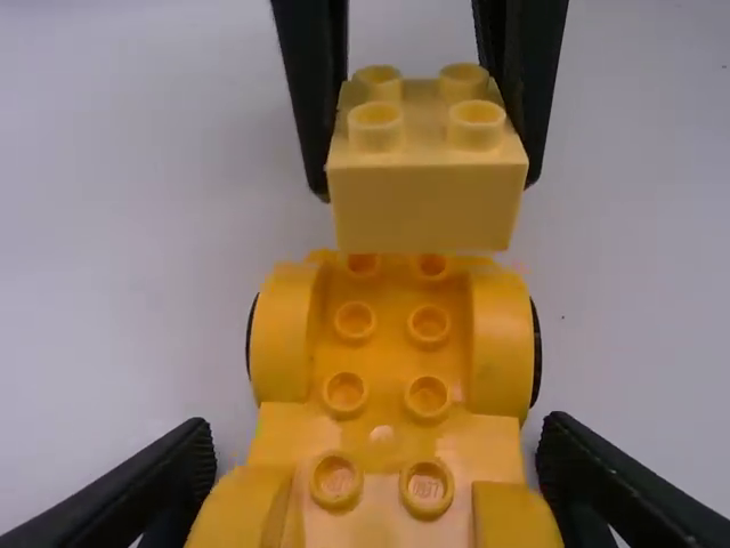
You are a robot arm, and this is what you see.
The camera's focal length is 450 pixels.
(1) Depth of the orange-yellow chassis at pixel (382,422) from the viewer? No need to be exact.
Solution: 9 centimetres
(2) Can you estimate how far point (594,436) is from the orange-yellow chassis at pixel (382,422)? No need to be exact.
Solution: 4 centimetres
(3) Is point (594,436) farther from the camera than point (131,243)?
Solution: No
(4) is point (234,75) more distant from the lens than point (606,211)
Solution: Yes
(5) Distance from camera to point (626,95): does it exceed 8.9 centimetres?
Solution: Yes
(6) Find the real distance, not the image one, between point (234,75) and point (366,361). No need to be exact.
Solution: 18 centimetres
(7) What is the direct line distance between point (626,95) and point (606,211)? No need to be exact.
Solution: 8 centimetres
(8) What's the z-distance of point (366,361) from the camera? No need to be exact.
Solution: 9 centimetres
